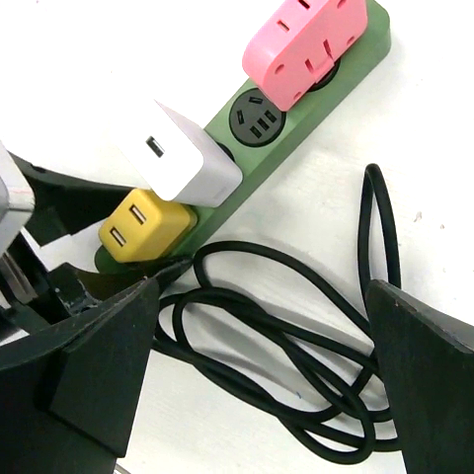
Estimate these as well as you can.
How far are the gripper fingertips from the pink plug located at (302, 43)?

11.4 centimeters

